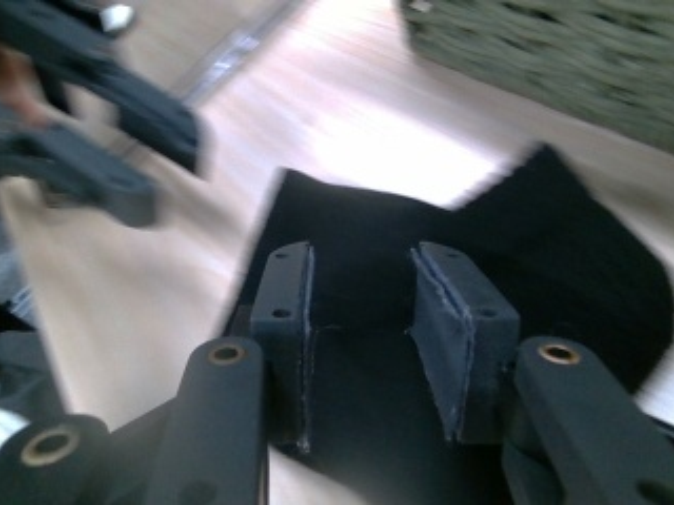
[request] What's the depth of the black cloth near (510,253) in this frame? A rough figure will do.
[reply] 5 inches, roughly.
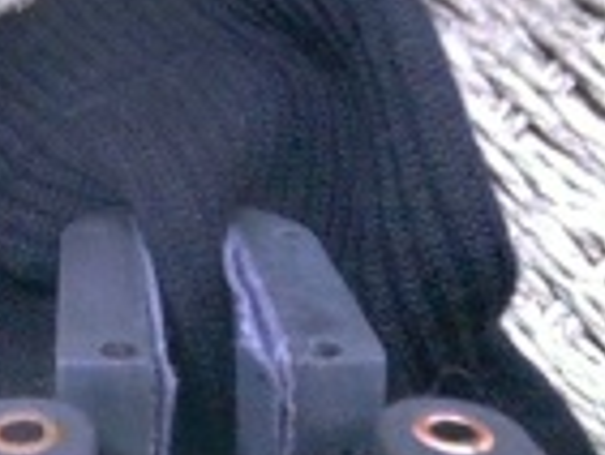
[request] What's the depth of point (414,173) in this frame? A rough figure will do.
[reply] 4 inches, roughly.
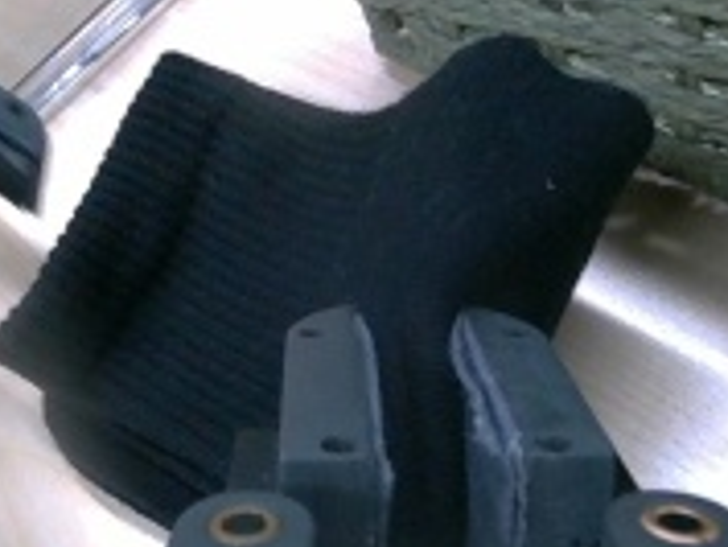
[request] What's the depth of the sock near (322,224) in this frame? A rough figure will do.
[reply] 6 inches, roughly.
